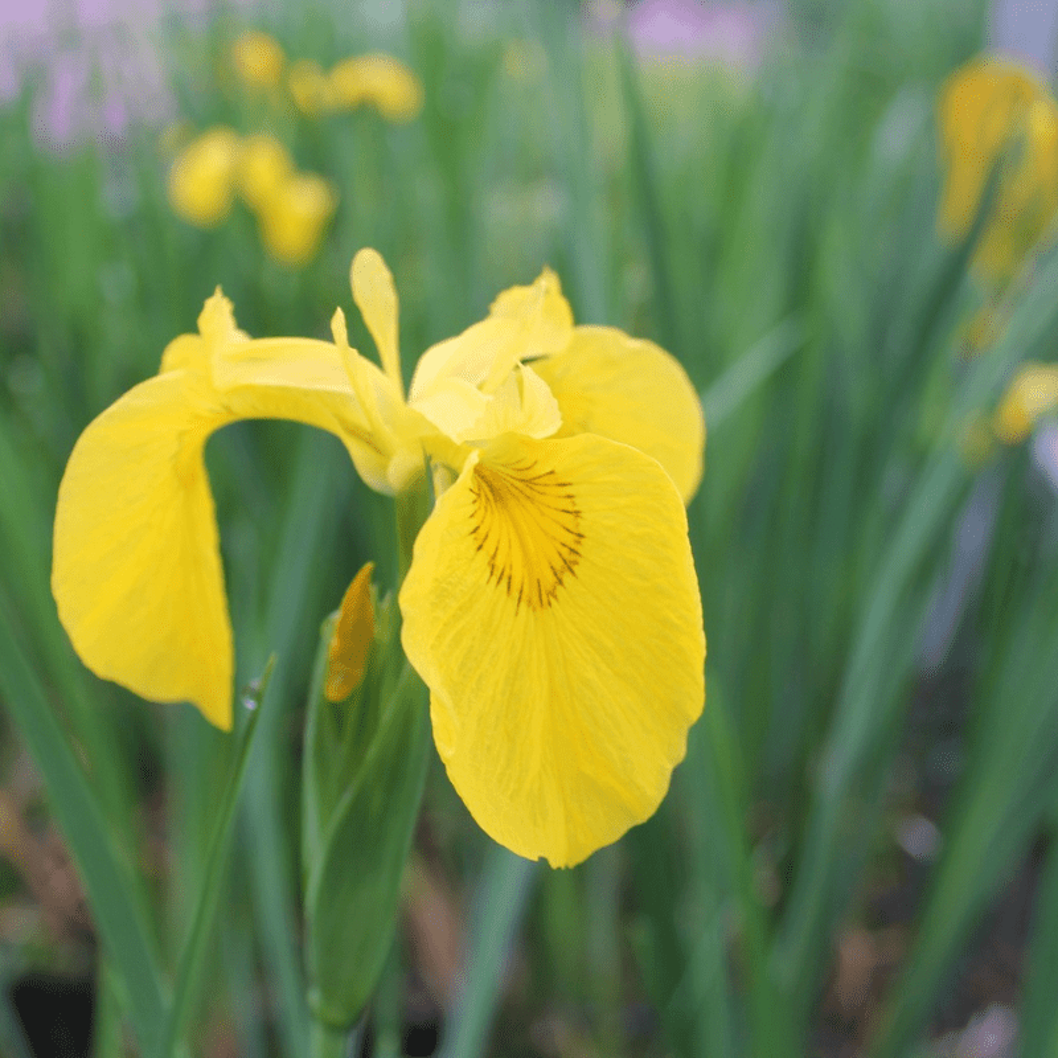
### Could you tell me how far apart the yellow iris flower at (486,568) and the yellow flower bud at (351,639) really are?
About 2.4 cm

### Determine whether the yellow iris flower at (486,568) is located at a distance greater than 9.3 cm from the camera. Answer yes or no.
Yes

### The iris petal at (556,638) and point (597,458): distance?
About 2.3 cm

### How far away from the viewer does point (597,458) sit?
About 18.8 cm

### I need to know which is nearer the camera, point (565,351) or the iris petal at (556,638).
The iris petal at (556,638)

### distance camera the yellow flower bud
About 20.2 cm

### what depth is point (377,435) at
About 20.2 cm

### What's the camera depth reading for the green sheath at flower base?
About 20.8 cm

